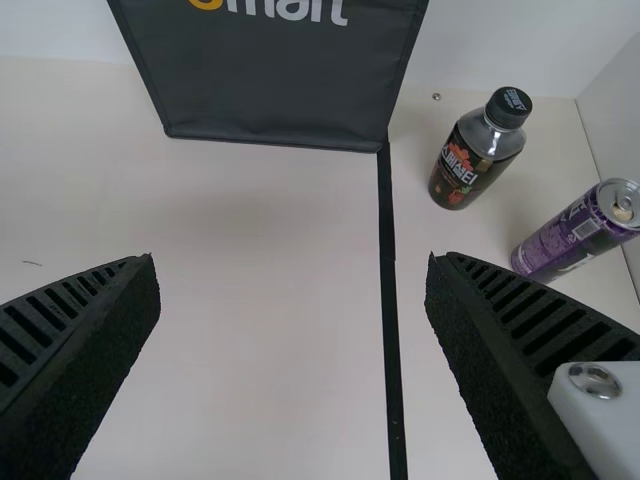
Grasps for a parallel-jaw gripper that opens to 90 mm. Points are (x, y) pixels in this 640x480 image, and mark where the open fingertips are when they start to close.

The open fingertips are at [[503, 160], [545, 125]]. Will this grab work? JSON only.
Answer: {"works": false, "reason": "slips"}

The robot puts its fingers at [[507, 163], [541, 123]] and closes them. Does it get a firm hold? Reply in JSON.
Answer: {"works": false, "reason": "slips"}

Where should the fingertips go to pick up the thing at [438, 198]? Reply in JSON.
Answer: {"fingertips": [[464, 109], [531, 142]]}

